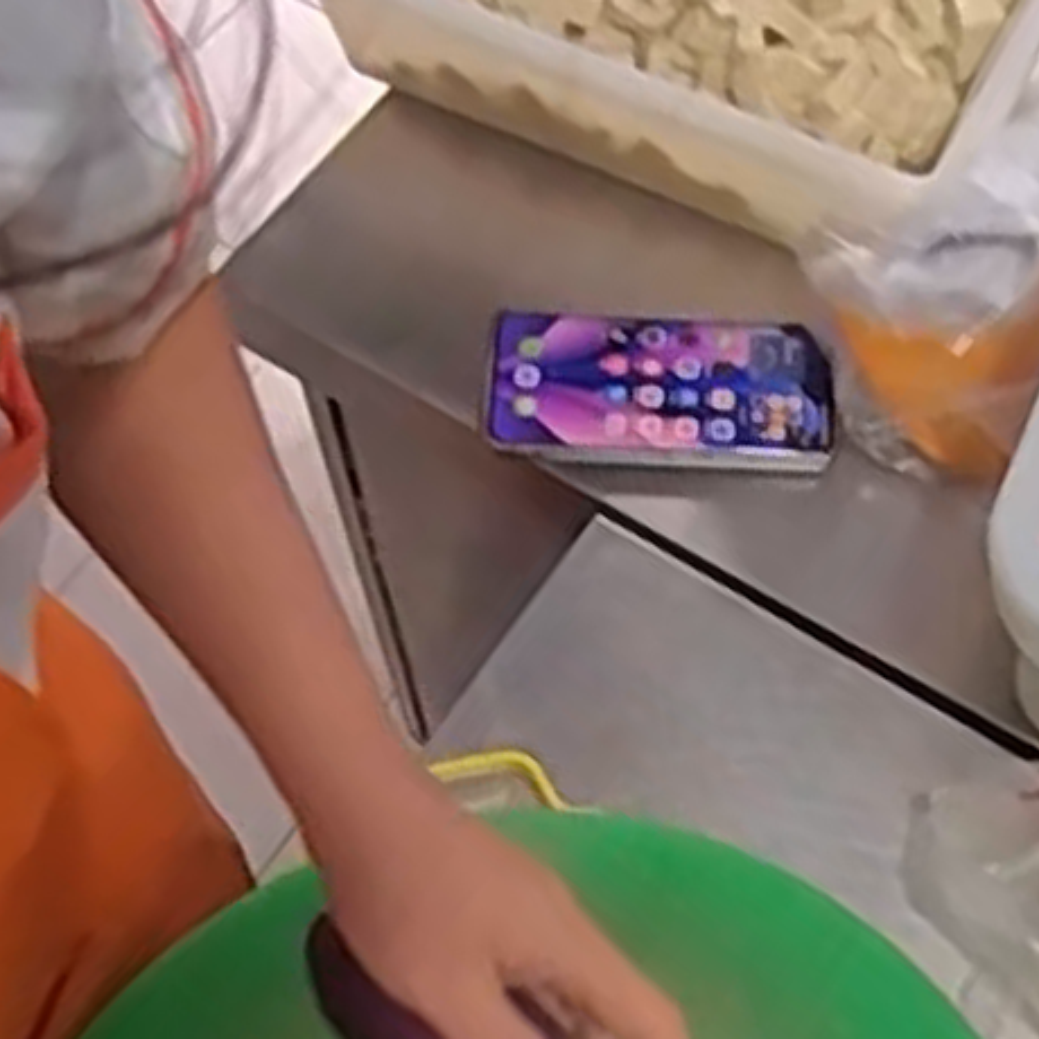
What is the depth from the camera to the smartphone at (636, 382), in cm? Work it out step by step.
Edge pixels: (486, 384), (835, 400)
Real size parallel to the image plane ≈ 16.2 cm
Size in the image = √((835 - 486)² + (400 - 384)²) = 349 px
Focal length ≈ 1610 px
Depth = focal length × real size / size in the image = 1610 × 16.2 / 349 = 74.7 cm
